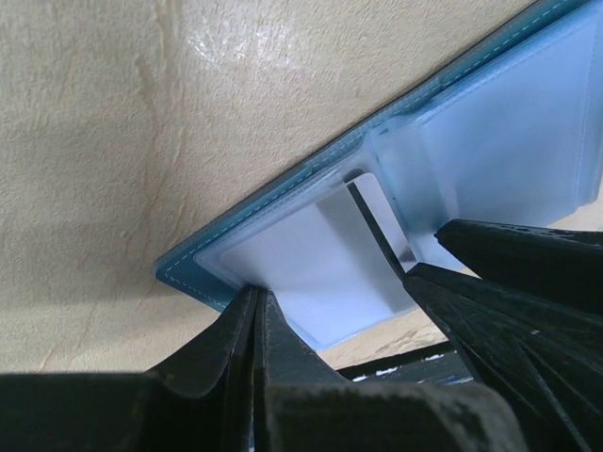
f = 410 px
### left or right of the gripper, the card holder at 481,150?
right

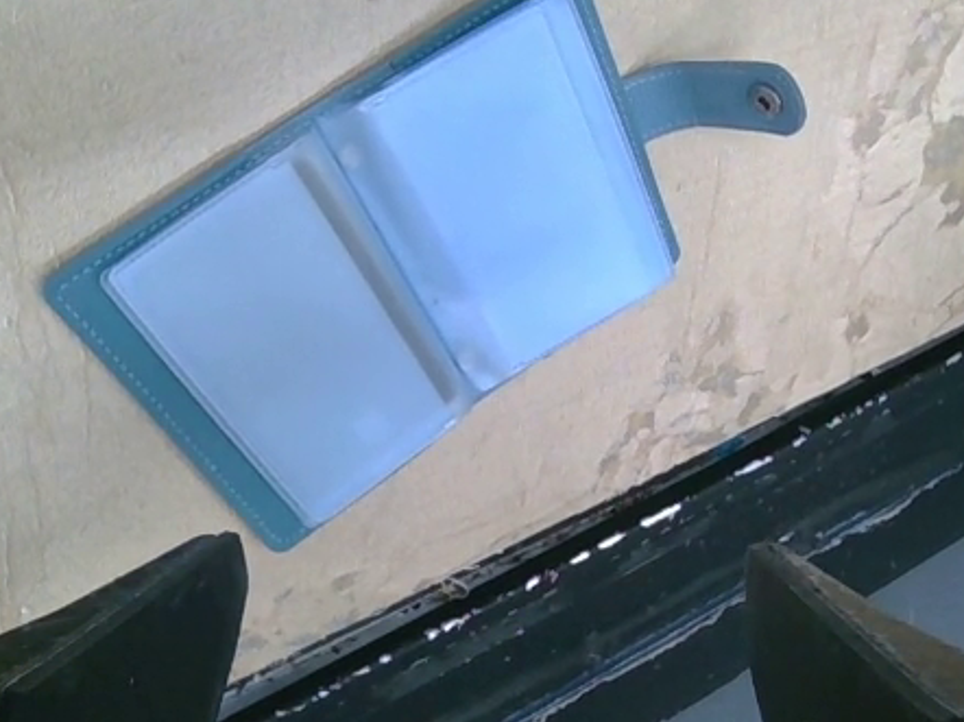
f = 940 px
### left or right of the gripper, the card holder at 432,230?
left

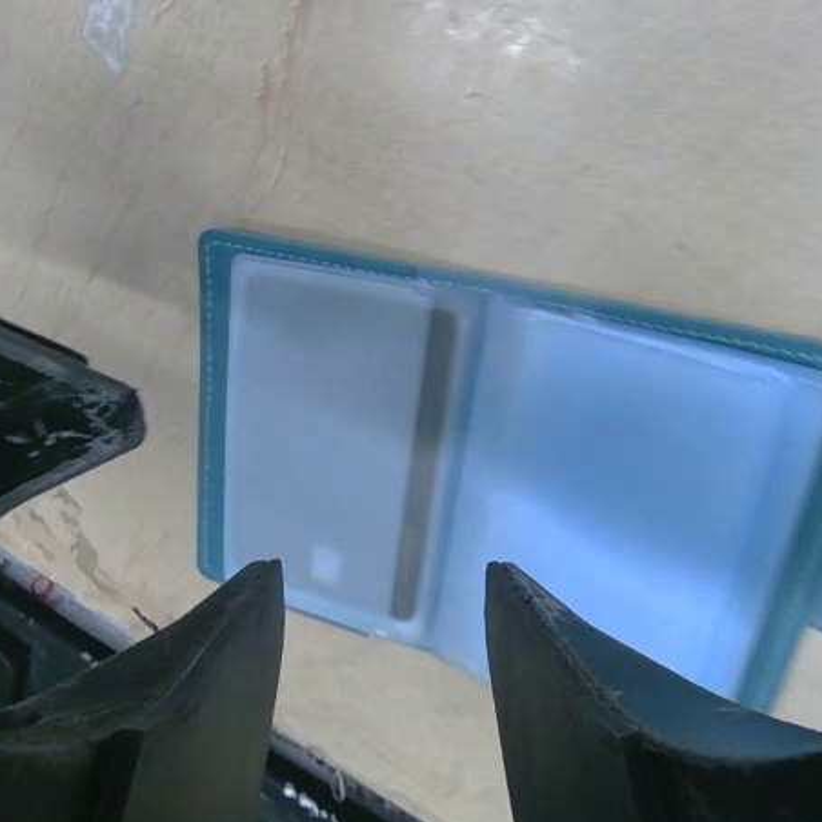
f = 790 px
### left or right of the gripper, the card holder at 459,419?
right

